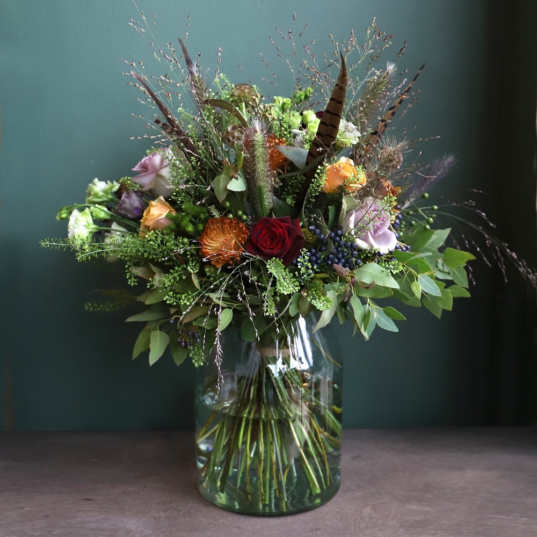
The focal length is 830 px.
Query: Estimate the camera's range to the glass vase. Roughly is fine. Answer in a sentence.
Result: Along the camera's viewing axis, the glass vase is 112 centimeters out.
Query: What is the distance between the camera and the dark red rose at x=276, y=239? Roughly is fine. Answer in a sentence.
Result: Seen from the camera, the dark red rose at x=276, y=239 lies at a depth of 102 centimeters.
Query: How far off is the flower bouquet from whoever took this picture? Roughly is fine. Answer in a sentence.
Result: The depth of the flower bouquet is 103 centimeters.
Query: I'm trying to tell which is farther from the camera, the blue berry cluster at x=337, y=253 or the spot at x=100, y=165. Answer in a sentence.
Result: Looking at the blue berry cluster at x=337, y=253 and the spot at x=100, y=165, the one further back is the spot at x=100, y=165.
